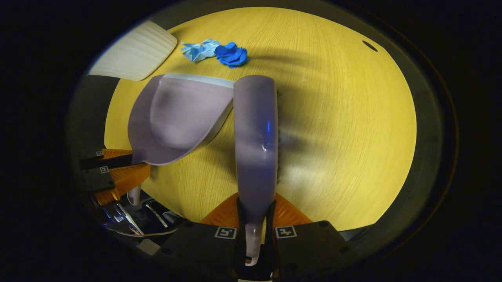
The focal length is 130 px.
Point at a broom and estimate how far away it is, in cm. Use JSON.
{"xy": [255, 137], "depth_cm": 9.7}
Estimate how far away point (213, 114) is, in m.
0.171
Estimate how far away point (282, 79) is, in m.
0.147
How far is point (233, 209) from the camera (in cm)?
10.0
